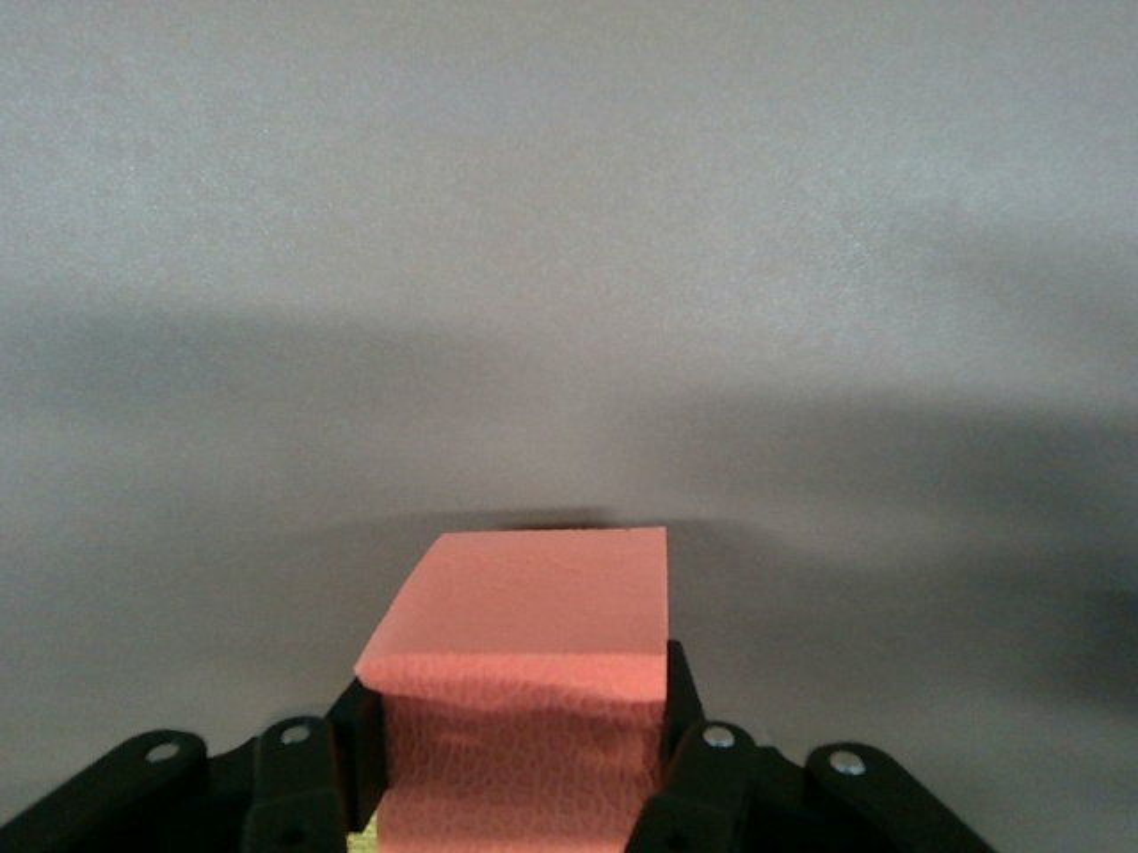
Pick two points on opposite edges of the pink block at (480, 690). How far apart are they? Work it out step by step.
Physical size ≈ 5.5 cm
Edges: (376, 690), (665, 690)
Size in pixels = 665 - 376 = 289 px
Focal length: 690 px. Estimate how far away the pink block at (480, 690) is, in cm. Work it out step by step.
Distance from the camera = focal length × physical size / size in pixels = 690 × 5.5 / 289 = 13.1 cm
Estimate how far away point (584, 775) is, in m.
0.132
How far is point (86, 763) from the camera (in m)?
0.223
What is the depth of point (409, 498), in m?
0.209
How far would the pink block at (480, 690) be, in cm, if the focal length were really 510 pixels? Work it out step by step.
Distance from the camera = focal length × physical size / size in pixels = 510 × 5.5 / 289 = 9.7 cm
